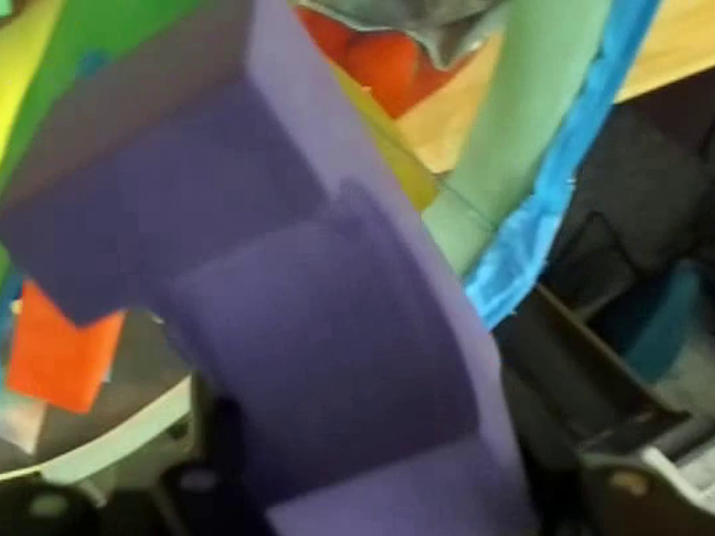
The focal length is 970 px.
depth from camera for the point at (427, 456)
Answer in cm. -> It's roughly 13.5 centimeters from the lens.
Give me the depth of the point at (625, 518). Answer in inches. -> Depth: 4.8 inches.
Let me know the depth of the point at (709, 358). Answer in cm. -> The depth is 460.0 centimeters.
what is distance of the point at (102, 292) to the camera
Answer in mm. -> Roughly 128 millimeters.
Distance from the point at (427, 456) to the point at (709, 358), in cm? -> 472.8 centimeters
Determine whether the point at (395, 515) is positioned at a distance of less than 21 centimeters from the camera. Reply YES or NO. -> YES
